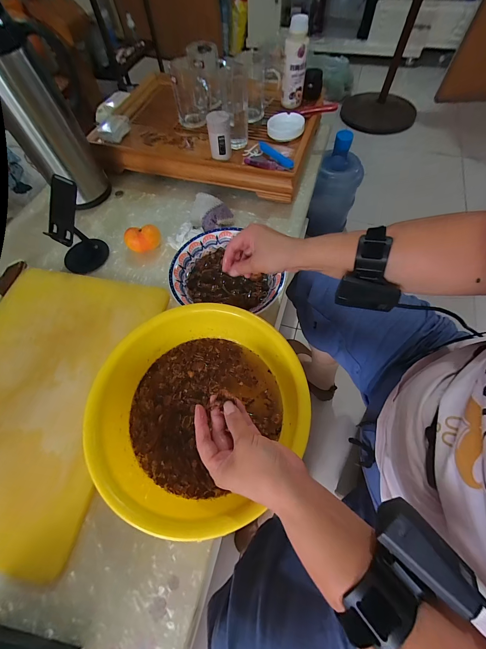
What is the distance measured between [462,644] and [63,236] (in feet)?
2.337

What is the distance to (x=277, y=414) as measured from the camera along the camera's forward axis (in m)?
0.388

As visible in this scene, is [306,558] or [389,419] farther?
[389,419]

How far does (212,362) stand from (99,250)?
1.248 ft

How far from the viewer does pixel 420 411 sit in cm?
30.1

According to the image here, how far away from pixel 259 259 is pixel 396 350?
290 mm

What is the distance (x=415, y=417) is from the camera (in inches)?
11.86

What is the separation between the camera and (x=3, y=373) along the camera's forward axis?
45.7 cm

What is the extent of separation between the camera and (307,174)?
683mm

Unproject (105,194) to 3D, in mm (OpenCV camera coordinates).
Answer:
(-356, -337, 682)

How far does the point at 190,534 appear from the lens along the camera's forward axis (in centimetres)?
27.3

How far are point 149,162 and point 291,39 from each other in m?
0.433

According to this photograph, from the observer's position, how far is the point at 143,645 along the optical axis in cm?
31.0

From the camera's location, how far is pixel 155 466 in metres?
0.363

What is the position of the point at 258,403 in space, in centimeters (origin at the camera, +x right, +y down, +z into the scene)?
(2.3, 11.9, 39.9)

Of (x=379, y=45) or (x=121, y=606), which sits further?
(x=379, y=45)

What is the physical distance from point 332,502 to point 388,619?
7.3 cm

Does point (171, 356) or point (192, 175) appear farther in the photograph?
point (192, 175)

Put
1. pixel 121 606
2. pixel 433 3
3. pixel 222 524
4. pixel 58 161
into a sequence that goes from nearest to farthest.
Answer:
pixel 222 524
pixel 121 606
pixel 58 161
pixel 433 3

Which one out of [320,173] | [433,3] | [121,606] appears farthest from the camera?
[433,3]

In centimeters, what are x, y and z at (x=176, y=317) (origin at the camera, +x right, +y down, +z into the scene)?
(-10.0, -1.0, 39.7)

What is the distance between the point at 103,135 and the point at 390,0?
2.402 meters

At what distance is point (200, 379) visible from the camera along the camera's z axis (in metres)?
0.416
